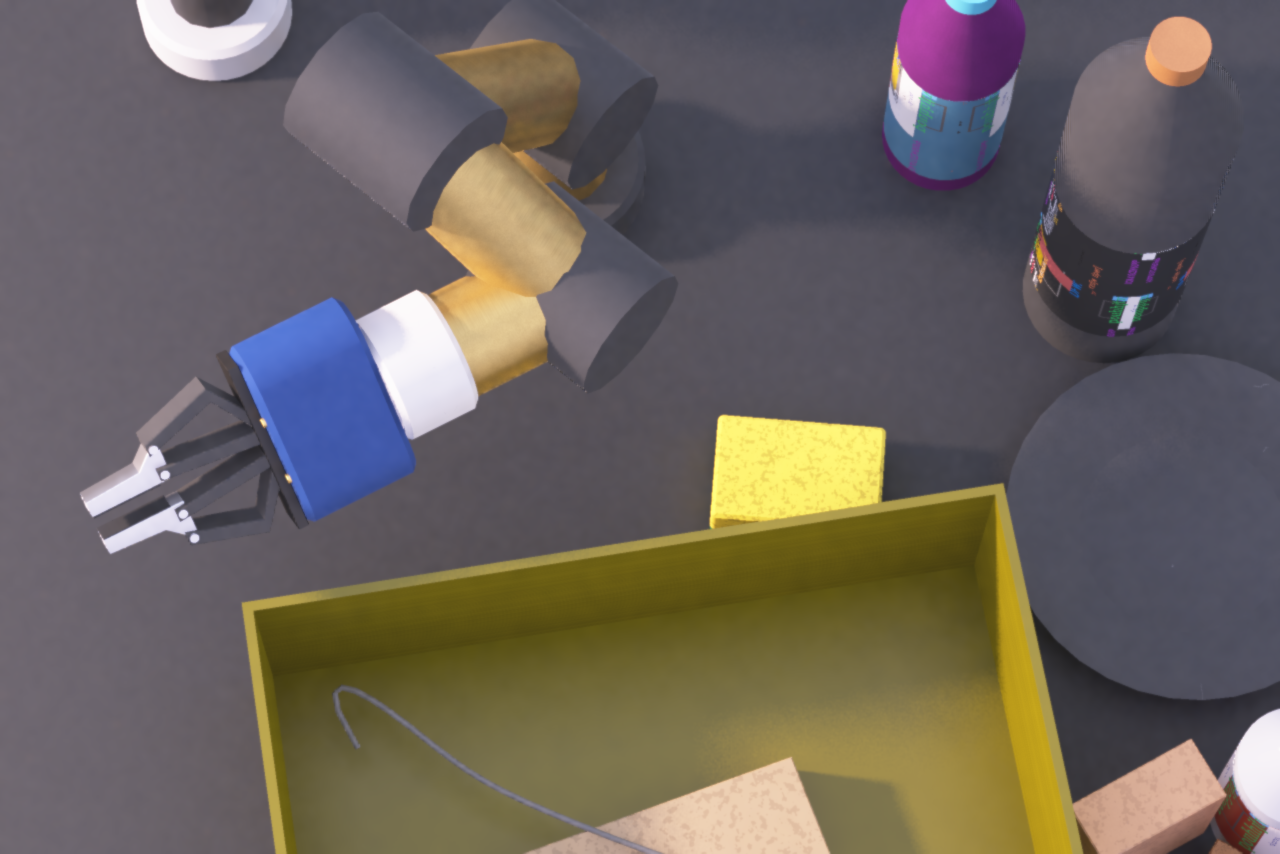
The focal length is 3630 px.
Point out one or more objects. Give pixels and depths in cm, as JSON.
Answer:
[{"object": "bottle", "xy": [1132, 193], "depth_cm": 183.5}, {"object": "box", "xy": [1151, 806], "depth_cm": 187.3}]

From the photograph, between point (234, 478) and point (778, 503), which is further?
point (778, 503)

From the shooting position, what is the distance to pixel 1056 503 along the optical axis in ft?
6.580

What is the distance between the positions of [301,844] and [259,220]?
1.206 ft

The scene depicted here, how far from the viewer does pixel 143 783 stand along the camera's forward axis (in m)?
1.955

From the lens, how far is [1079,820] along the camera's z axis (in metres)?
1.870

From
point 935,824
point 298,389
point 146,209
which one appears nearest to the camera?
point 298,389

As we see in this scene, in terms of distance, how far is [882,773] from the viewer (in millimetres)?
1958

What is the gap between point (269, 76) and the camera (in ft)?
6.906

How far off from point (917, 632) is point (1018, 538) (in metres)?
0.076

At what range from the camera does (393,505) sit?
6.603ft

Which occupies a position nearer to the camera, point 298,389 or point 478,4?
point 298,389

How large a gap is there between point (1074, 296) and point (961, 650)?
20.3 centimetres

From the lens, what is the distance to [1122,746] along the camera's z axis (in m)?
1.967

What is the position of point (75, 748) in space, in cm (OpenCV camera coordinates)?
(-30.5, 17.4, 196.2)

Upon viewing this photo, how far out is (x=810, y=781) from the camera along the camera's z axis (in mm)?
1956

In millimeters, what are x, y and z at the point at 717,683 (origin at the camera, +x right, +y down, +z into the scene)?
(42, 140, 1975)

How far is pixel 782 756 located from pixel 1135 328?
307 millimetres
